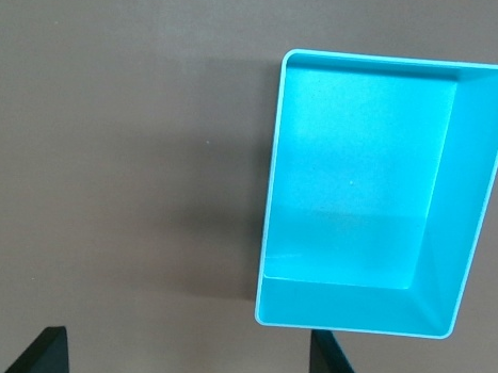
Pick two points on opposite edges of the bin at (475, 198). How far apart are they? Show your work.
True size ≈ 25.1 cm
Edges: (269, 183), (486, 206)
Size in pixels = sqrt((486 - 269)^2 + (206 - 183)^2) = 218 px
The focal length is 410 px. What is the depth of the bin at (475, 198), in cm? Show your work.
Distance = focal length * true size / size in pixels = 410 * 25.1 / 218 = 47.2 cm
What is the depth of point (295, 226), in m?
0.571
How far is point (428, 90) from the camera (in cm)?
51.2
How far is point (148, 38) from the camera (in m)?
0.507
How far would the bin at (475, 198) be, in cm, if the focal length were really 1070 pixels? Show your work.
Distance = focal length * true size / size in pixels = 1070 * 25.1 / 218 = 123.2 cm
